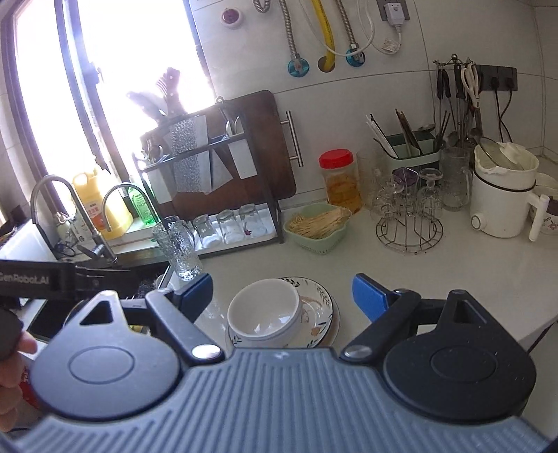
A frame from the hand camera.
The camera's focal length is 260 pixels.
Give me the depth of the spot at pixel (121,202).
A: 88.6 cm B: 133.8 cm
A
Give me the depth of the spot at pixel (319,122).
A: 31.1 cm B: 66.3 cm C: 45.4 cm D: 96.7 cm
B
Give me the depth of the spot at pixel (240,19).
A: 102.0 cm B: 50.5 cm
B
